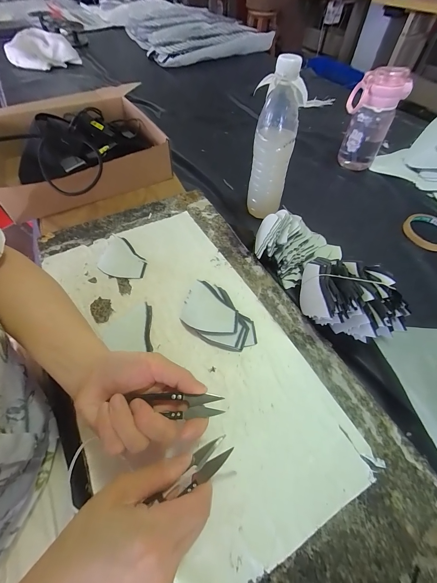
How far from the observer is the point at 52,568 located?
163mm

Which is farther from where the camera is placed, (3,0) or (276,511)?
(3,0)

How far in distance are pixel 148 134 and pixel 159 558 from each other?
0.691m

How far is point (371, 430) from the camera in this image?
277mm

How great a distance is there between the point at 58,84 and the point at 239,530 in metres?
1.374

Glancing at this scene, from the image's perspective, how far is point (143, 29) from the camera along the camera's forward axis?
44.05 inches

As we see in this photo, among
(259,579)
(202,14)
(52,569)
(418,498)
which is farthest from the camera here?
(202,14)

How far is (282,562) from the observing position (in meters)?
0.219

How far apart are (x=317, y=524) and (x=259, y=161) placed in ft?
1.551

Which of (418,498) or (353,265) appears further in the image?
(353,265)

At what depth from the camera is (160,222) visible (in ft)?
1.498

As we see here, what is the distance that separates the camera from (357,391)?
30.0cm

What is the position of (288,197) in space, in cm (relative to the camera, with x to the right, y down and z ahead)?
(15.5, -20.6, 56.3)

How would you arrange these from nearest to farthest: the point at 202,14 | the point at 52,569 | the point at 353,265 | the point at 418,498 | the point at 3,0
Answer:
the point at 52,569
the point at 418,498
the point at 353,265
the point at 202,14
the point at 3,0

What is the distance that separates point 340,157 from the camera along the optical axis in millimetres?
653

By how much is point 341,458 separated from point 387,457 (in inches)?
1.97

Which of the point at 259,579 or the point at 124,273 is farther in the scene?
the point at 124,273

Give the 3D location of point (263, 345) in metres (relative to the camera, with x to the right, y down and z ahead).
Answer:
(0.058, 0.070, 0.329)

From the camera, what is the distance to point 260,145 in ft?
1.347

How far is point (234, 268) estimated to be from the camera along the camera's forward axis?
40.2 cm

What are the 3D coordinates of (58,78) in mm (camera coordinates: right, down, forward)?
(-612, -817, 984)

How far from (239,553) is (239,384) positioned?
0.141 m

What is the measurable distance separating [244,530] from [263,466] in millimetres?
51
